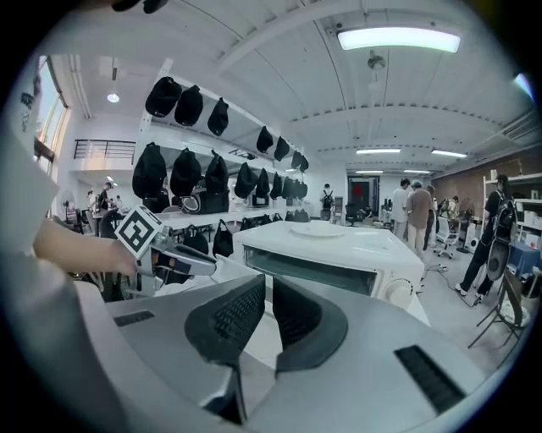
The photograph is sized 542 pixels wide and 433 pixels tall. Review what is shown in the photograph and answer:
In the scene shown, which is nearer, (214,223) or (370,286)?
(370,286)

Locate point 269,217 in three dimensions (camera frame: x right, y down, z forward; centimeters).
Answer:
(-2.2, 4.2, 125.1)

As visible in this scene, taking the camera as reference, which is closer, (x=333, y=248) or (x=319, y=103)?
(x=333, y=248)

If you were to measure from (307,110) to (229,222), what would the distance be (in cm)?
265.4

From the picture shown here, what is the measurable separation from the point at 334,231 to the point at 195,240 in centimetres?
65.4

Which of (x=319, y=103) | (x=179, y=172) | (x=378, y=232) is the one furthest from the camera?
(x=319, y=103)

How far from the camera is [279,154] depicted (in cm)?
131.2

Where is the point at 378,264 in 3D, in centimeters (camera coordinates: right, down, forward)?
(18.1, 8.6, 17.1)

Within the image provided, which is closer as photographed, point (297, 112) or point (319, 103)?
point (319, 103)

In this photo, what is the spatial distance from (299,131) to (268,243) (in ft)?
10.593

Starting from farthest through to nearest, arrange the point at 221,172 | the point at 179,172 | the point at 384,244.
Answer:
1. the point at 221,172
2. the point at 179,172
3. the point at 384,244

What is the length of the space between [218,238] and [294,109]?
269.3cm

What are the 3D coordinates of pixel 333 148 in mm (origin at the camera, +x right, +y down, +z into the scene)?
(2060, -2194, 3800)

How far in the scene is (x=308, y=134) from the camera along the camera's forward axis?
3070 millimetres

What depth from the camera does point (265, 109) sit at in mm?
1997

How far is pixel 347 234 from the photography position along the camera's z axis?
305 mm

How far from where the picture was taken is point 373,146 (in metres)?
3.176

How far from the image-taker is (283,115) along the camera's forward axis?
232.5cm

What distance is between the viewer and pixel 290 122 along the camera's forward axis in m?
2.594

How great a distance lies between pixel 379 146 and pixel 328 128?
2.064 meters

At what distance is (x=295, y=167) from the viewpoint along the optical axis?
1.720 m

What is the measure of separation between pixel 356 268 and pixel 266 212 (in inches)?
41.23

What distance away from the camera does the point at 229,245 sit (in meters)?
0.809
